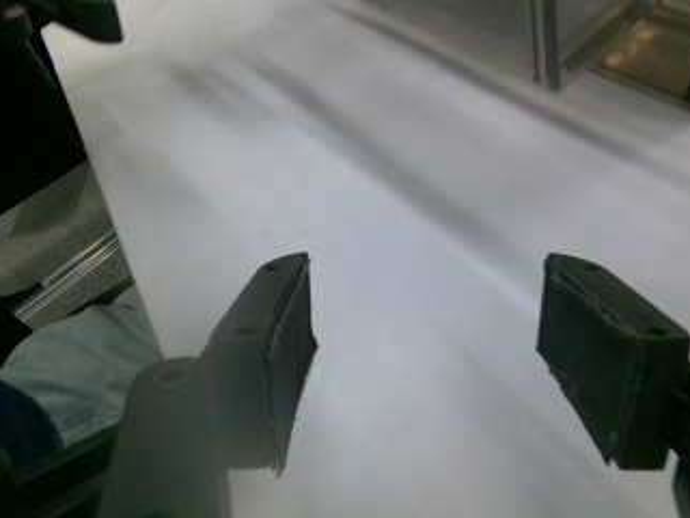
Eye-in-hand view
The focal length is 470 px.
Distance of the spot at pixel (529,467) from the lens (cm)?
13.3 centimeters.

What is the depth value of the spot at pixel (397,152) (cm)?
22.2 centimeters.

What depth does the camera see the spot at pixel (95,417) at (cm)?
29.3 centimeters.

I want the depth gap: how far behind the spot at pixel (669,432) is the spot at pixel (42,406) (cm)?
23.7 centimeters.

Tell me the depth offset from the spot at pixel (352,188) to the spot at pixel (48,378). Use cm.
10.3 centimeters.

